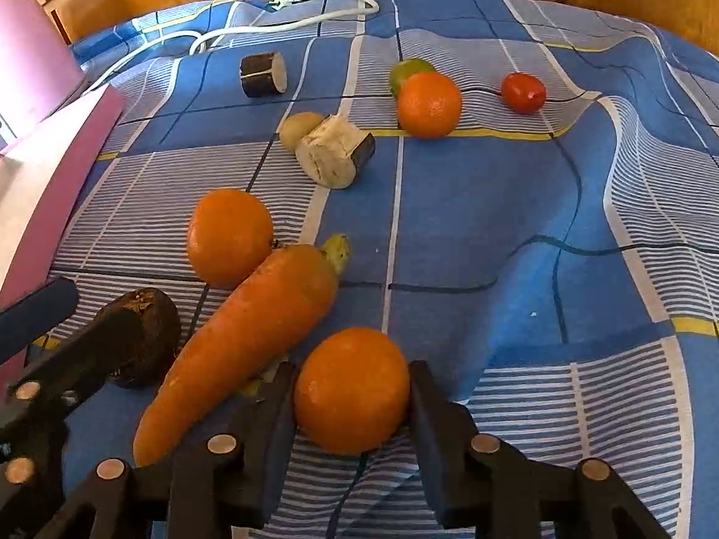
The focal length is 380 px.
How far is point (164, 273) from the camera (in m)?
0.17
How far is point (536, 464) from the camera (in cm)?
7.1
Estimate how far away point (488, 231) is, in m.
0.16
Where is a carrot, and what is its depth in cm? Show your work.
Pixel: (291, 292)
Endpoints: (209, 318), (259, 369)
Span in pixels = √((259 - 209)² + (369 - 318)²) = 71 px
Real span ≈ 2.4 cm
Depth = focal length × real span / span in pixels = 380 × 2.4 / 71 = 12.8 cm
